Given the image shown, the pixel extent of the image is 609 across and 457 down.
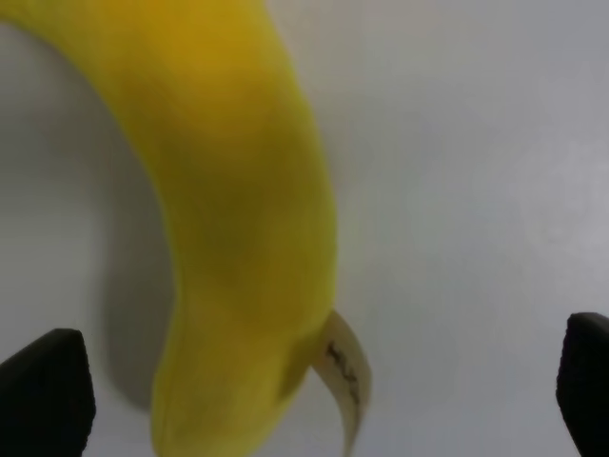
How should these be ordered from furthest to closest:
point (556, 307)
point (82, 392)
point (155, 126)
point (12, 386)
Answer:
point (556, 307) → point (155, 126) → point (82, 392) → point (12, 386)

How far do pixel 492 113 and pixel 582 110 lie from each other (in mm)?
28

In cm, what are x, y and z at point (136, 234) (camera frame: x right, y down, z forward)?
(-5.2, 0.2, 17.8)

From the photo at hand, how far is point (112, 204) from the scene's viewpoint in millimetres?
175

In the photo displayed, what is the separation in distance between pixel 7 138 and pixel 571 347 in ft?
0.505

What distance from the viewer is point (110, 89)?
0.157 m

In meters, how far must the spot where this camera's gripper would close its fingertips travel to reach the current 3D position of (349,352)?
0.080

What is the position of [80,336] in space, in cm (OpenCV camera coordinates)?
(-4.6, 2.2, 11.8)

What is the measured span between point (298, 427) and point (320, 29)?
130mm

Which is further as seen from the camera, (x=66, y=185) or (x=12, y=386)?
(x=66, y=185)

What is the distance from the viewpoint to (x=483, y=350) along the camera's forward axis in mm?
202

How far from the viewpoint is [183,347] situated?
17.9 cm

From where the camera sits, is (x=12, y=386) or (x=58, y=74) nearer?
(x=12, y=386)

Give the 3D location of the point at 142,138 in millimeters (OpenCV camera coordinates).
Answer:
(-46, -25, 162)

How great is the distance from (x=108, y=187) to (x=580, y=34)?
14.6 centimetres

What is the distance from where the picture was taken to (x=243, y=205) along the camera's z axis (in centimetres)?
16.7

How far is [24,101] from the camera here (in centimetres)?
16.3

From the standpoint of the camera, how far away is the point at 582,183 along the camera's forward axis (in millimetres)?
186

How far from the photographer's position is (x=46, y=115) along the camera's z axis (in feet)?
0.541

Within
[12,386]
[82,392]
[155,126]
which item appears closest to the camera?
[12,386]

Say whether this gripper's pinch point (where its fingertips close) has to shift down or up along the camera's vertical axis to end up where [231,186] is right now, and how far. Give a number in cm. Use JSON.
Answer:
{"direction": "up", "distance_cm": 4.0}

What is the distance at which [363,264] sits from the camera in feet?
0.620

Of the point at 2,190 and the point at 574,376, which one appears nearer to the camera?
the point at 574,376

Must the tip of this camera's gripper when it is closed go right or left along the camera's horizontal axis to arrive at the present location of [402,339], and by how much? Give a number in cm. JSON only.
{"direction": "right", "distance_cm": 2.9}

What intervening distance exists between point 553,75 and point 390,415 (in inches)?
4.87

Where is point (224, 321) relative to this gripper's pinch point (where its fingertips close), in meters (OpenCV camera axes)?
(-0.029, 0.000, 0.056)

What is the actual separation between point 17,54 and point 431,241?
13.4 centimetres
